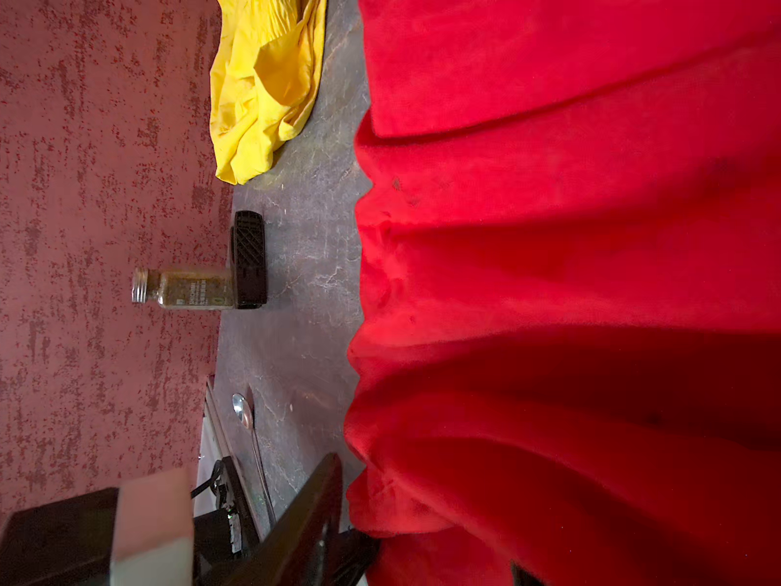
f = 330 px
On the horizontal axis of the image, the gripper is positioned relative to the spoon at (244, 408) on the right.
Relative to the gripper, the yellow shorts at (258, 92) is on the left.
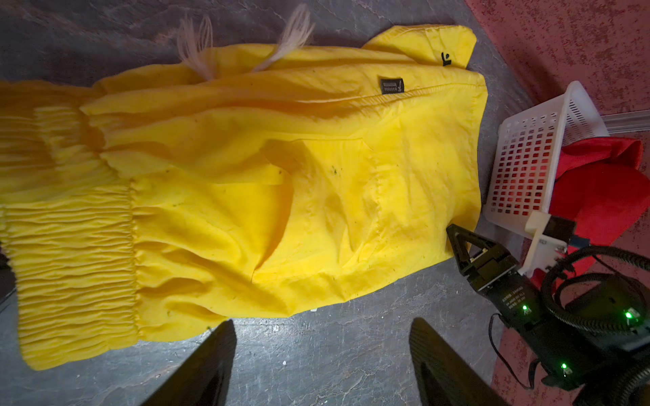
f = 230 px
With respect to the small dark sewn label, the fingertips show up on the left side of the frame.
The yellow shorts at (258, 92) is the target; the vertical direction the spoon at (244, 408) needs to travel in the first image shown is up.
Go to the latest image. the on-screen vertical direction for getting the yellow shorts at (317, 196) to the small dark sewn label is up
